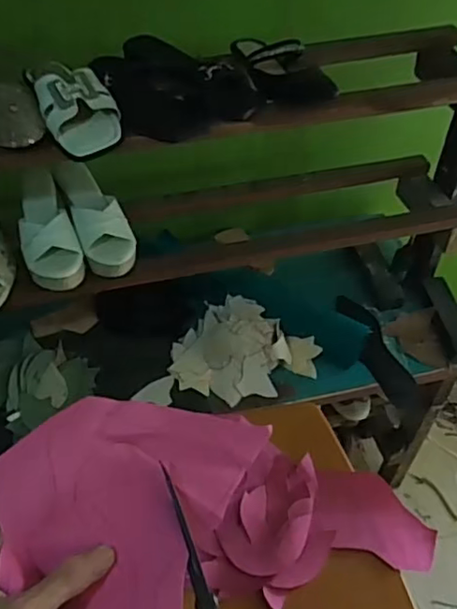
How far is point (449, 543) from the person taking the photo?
1476mm

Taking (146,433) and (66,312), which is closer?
(146,433)

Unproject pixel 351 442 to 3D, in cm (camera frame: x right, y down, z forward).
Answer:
(33.9, 38.3, 164.9)

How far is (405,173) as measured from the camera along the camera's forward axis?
1166 millimetres

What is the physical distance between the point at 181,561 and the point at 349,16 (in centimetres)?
95.8

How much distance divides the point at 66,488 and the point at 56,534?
2.9 centimetres

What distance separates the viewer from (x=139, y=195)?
3.389 ft

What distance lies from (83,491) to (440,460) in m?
1.452

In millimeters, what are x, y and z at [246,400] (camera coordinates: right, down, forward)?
(32, 171, 1058)

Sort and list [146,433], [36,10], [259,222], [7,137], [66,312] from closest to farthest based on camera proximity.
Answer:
[146,433] < [7,137] < [36,10] < [66,312] < [259,222]

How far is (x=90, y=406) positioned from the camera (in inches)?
15.89

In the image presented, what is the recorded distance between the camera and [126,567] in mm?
377

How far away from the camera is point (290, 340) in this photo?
111.2 cm

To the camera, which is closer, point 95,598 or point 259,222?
point 95,598

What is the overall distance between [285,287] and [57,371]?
49.5 cm

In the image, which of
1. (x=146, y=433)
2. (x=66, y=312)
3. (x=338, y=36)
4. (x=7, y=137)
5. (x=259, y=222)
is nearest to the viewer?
(x=146, y=433)

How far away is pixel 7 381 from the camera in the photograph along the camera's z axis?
3.191ft

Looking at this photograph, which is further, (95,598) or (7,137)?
(7,137)

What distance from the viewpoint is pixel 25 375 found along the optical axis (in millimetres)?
993

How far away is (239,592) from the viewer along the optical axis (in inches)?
28.85

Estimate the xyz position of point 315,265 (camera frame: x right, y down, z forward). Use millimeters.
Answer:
(182, -82, 1281)

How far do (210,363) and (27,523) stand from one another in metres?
0.712

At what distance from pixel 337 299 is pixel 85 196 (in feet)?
1.786
